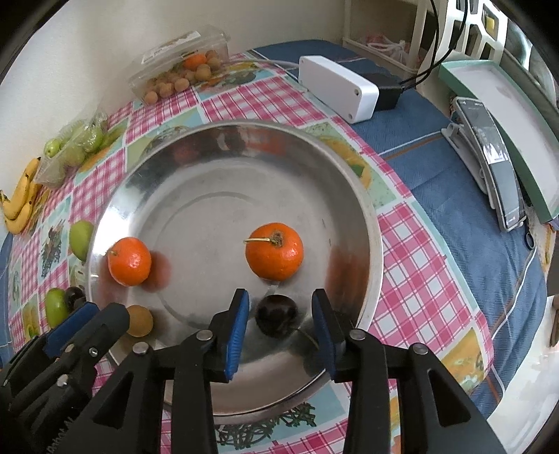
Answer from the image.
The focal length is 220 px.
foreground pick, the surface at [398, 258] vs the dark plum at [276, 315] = The dark plum at [276, 315]
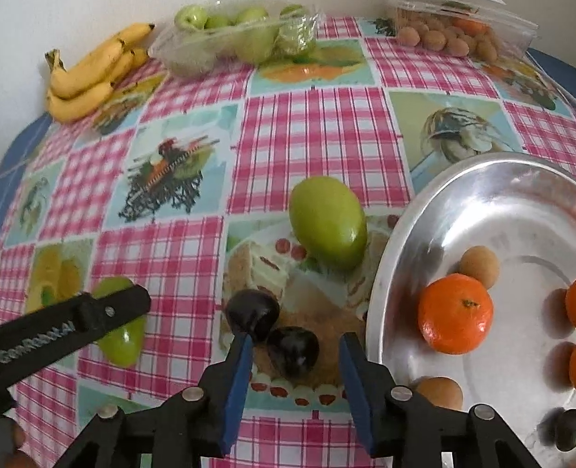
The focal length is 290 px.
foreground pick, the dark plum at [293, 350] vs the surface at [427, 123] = The dark plum at [293, 350]
